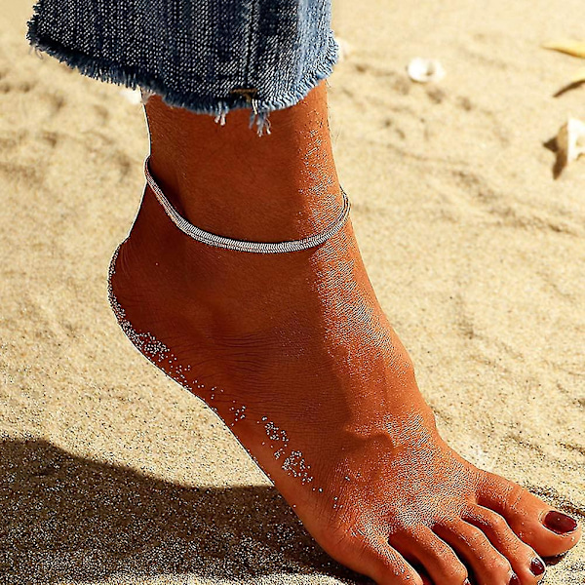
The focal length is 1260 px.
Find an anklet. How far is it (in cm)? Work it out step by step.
Pixel: (244, 243)
Opposite edges: (166, 212), (330, 237)
Size in pixels = √((330 − 166)² + (237 − 212)²) = 166 px
Physical size ≈ 6.6 cm
Distance = focal length × physical size / size in pixels = 1260 × 6.6 / 166 = 50.1 cm
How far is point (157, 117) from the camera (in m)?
0.49
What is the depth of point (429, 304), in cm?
67.0
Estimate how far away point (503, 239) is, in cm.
71.7
